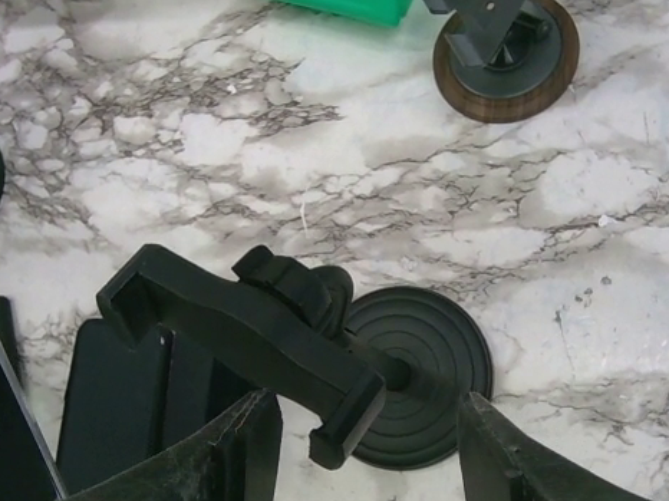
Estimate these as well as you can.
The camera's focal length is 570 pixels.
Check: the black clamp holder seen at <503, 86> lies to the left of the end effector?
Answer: No
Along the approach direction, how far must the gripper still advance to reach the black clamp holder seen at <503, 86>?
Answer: About 26.9 centimetres, forward only.
